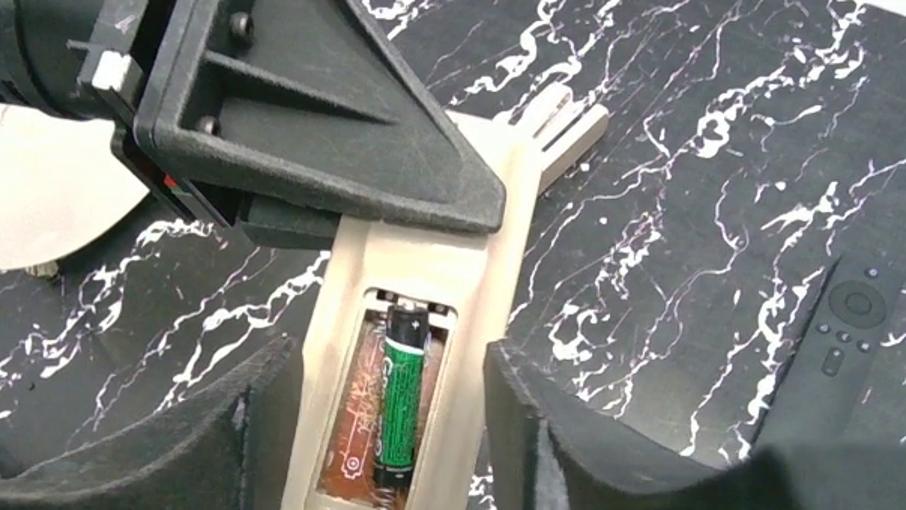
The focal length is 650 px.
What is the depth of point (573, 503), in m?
0.065
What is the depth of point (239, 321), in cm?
48.0
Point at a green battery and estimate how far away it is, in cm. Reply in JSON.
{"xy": [406, 319], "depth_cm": 15.4}
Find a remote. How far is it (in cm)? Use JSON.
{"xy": [822, 384], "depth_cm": 38.0}
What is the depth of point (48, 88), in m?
0.181
